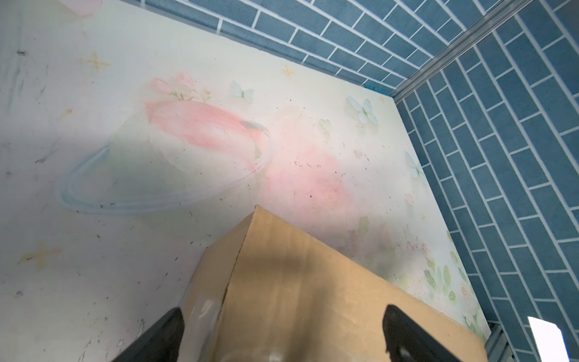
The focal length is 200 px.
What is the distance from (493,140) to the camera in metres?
0.565

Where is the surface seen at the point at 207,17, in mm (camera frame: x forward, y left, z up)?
(383, 139, 319)

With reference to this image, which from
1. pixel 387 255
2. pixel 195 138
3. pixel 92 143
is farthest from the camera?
pixel 387 255

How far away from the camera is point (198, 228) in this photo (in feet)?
0.834

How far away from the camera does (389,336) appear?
0.086 metres

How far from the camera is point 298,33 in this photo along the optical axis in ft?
1.495

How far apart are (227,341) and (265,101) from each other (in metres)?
0.377

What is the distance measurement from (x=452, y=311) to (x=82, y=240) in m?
0.701

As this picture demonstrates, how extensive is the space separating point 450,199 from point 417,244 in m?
0.280

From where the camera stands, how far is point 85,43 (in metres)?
0.258

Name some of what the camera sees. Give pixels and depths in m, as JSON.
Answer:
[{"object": "box", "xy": [313, 298], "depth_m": 0.109}]

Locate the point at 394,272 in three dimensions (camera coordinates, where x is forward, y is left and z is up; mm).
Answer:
(418, -233, -143)

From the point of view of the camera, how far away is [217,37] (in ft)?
1.226

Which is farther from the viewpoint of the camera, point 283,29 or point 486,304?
point 486,304

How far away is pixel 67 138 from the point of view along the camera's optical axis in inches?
8.59

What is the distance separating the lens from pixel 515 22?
522 millimetres

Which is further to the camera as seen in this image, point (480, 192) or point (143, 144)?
point (480, 192)

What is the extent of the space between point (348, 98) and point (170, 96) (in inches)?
17.55
